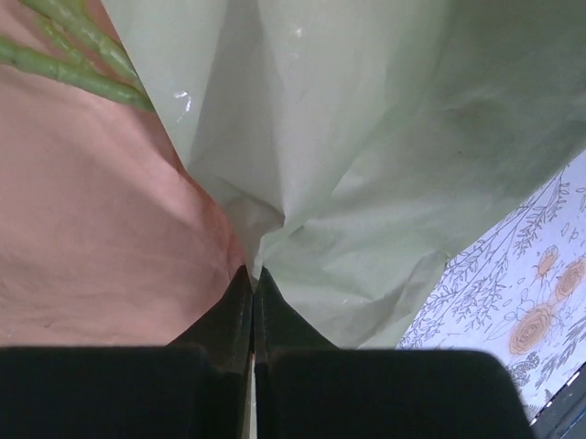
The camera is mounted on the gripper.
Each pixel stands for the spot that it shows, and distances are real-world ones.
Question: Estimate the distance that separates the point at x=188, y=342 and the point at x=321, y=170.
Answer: approximately 7.2 centimetres

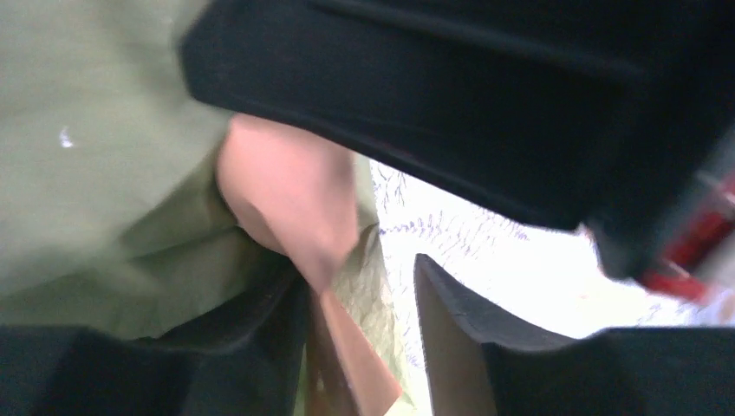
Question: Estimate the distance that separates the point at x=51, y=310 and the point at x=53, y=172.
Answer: approximately 4.2 centimetres

